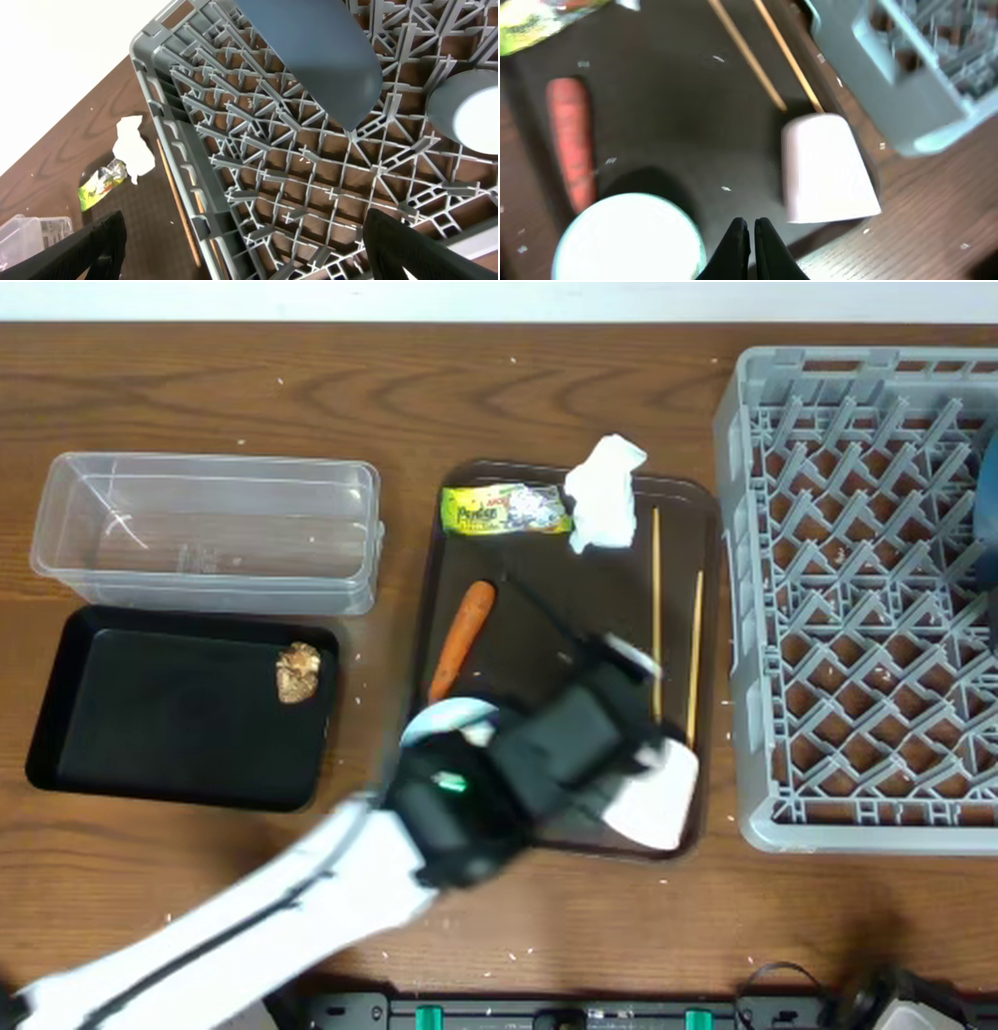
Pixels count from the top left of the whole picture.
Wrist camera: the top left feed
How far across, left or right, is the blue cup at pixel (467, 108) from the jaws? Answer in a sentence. With respect to the gripper tips, the lateral displacement of the blue cup at pixel (467, 108) is 18.2 centimetres to the right.
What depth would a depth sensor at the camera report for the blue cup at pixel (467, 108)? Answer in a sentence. The camera sees the blue cup at pixel (467, 108) at a depth of 20.8 centimetres.
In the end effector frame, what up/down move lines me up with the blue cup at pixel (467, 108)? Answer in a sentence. In the tool frame, the blue cup at pixel (467, 108)'s up/down displacement from the approach line is 0.8 centimetres up.
